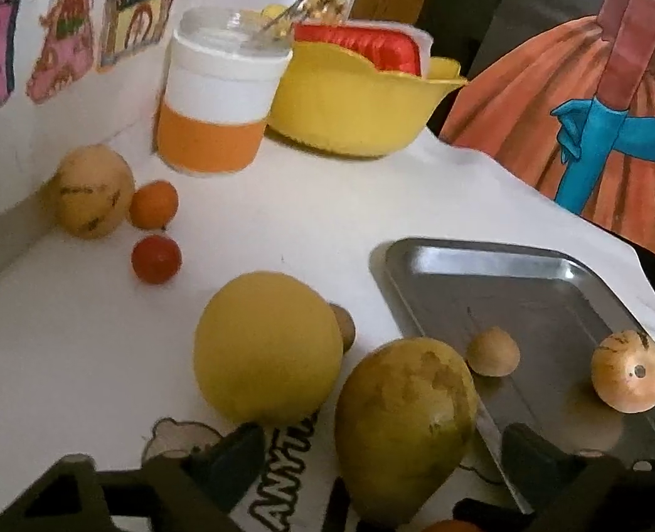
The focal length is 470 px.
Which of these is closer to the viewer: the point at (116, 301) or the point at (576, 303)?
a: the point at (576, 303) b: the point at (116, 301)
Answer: b
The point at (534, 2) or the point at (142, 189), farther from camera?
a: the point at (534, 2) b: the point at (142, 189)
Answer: a
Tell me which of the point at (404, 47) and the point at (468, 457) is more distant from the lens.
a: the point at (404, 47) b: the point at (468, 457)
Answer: a
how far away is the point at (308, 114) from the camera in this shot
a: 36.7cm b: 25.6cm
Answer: a
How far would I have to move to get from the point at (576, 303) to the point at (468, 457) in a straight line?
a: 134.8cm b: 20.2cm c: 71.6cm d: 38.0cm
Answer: b
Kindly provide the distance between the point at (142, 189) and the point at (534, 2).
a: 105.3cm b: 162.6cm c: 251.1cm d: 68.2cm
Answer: d
